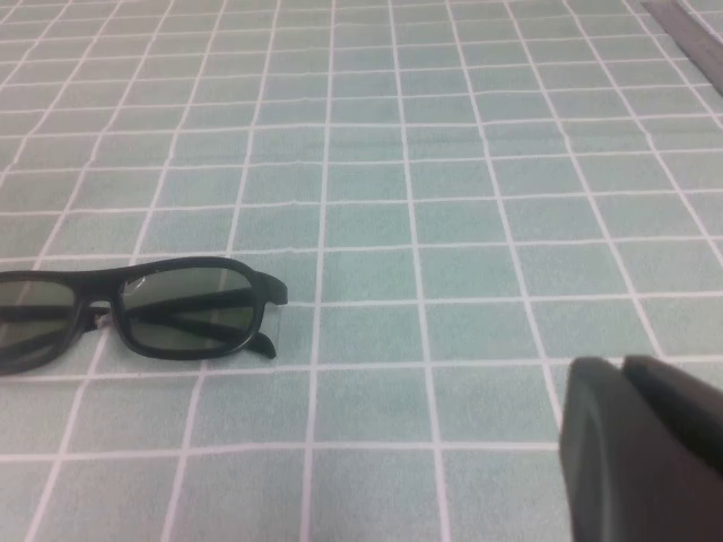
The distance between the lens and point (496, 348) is 12 inches.
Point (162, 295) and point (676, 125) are 13 inches apart.
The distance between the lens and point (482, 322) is 12 inches.
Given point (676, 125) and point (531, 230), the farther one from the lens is point (676, 125).
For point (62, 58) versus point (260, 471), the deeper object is point (62, 58).
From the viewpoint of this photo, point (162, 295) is 13 inches away.
